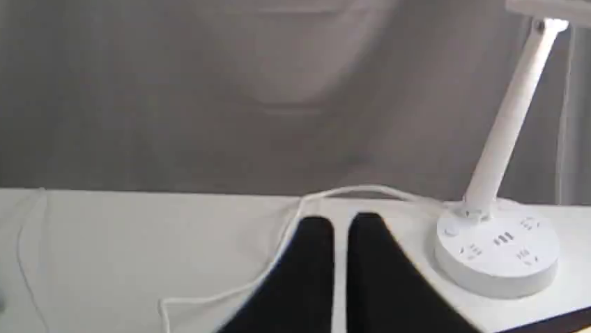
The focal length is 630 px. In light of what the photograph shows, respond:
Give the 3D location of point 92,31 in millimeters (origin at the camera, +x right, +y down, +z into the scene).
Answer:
(-516, -345, 1609)

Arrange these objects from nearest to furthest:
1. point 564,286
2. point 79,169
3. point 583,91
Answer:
point 564,286 → point 583,91 → point 79,169

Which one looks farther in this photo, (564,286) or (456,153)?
(456,153)

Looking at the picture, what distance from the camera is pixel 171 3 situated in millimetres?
1547

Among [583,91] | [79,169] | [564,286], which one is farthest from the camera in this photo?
[79,169]

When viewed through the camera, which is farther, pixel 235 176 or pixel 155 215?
pixel 235 176

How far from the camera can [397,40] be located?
1.51 m

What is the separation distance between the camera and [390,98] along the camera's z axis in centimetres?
157.9

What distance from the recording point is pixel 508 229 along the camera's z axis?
2.525ft

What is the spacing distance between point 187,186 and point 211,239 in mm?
993

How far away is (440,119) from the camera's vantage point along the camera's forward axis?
1.58 meters

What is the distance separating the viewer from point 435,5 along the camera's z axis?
1.45m

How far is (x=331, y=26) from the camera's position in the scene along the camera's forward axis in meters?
1.52

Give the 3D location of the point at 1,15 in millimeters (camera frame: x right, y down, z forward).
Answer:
(-746, -386, 1620)

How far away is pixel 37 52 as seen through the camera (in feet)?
5.44

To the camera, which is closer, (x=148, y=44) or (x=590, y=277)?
(x=590, y=277)

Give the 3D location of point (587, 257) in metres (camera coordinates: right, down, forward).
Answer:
(0.356, 0.111, 0.764)

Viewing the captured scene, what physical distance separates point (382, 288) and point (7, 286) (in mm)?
788

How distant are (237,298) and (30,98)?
1223mm

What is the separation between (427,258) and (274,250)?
0.626 feet

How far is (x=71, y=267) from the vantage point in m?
0.81

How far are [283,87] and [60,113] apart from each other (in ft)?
2.02

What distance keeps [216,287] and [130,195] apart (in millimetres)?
239
